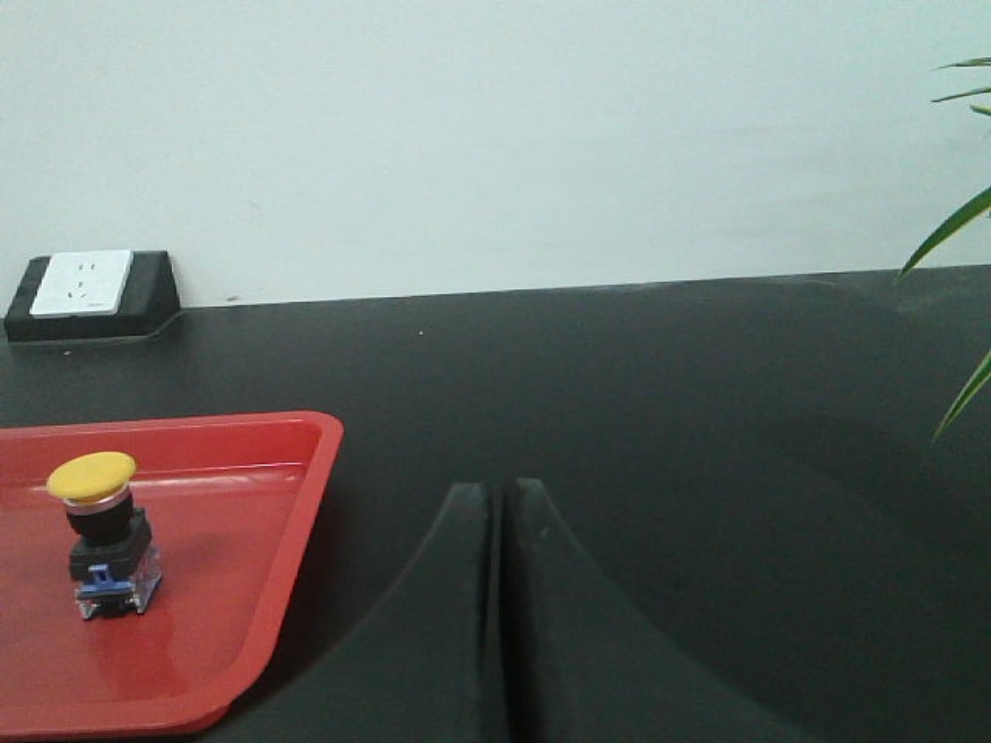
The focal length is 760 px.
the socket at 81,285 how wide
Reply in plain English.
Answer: I'd put it at 88 millimetres.
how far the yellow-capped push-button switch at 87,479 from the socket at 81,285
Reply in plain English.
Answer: That's roughly 515 millimetres.
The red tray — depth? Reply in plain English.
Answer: Its depth is about 502 millimetres.
